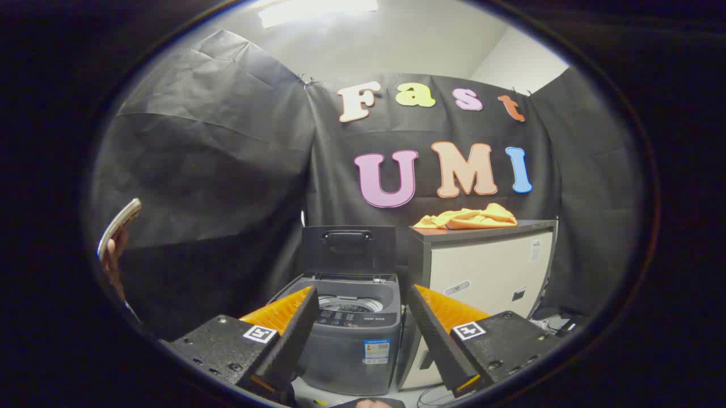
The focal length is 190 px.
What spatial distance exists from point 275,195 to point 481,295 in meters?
0.72

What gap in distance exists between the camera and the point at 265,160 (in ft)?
1.86

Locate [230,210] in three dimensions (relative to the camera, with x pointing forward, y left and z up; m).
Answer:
(0.445, 0.405, 0.003)

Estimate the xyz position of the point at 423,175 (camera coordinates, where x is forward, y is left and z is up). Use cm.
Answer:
(78.1, -25.2, 18.0)

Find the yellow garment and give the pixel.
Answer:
(468, 217)

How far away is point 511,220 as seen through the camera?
0.28 m

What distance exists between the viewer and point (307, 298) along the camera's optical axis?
0.12 meters

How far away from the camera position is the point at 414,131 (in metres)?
0.79

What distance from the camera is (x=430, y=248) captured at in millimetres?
266

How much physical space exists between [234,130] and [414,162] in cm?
73.3

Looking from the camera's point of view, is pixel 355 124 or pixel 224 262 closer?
pixel 224 262

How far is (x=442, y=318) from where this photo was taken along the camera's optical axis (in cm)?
8.6

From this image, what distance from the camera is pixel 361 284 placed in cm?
45.3

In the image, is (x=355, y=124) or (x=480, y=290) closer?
(x=480, y=290)

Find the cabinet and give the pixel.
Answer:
[482,266]

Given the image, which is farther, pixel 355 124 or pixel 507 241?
pixel 355 124

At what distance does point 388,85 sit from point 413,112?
0.913 ft

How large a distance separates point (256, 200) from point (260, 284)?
0.35m

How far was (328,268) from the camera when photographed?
0.58m
